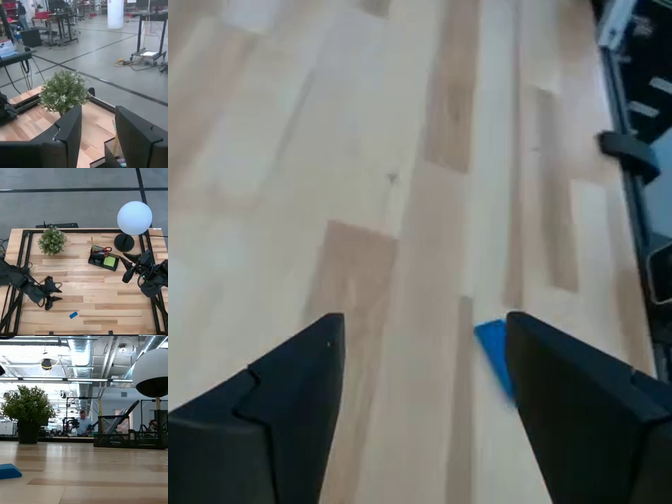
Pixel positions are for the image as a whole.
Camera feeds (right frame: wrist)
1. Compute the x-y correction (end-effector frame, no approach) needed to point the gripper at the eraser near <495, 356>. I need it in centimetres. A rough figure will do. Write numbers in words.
right five centimetres / down nine centimetres
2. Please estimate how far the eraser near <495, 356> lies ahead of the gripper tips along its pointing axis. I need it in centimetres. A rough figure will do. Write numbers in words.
fourteen centimetres
